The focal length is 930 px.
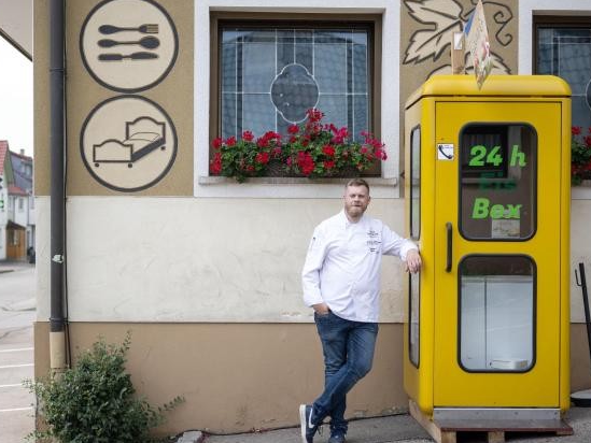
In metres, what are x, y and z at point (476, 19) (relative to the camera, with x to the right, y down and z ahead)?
(1.16, -1.29, 6.00)

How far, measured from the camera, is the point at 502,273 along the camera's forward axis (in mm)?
6452

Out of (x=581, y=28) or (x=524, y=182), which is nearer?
(x=524, y=182)

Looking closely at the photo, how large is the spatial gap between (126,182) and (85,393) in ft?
5.57

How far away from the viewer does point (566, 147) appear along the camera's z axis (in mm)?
6405

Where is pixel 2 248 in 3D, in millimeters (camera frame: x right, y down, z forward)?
(-21408, 2009, 68304)

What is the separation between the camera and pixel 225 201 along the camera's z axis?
7488 mm

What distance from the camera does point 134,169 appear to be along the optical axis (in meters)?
7.49

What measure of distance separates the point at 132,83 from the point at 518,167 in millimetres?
3125

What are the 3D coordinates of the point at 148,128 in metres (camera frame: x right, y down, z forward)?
(-1.18, -0.75, 7.51)

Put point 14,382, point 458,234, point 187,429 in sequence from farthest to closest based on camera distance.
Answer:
point 14,382, point 187,429, point 458,234

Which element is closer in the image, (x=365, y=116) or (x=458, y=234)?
(x=458, y=234)

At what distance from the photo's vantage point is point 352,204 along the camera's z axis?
6.41m

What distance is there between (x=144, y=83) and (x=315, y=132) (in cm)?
143

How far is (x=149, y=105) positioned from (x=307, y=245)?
5.56 feet

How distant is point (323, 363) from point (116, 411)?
168 cm

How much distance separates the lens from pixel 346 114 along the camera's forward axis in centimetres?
785

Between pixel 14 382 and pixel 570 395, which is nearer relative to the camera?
pixel 570 395

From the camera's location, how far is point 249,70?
7858 millimetres

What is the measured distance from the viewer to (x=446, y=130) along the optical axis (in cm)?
634

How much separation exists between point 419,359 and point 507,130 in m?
1.70

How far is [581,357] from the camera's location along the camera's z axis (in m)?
7.40

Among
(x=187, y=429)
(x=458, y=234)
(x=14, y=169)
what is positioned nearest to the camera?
(x=458, y=234)
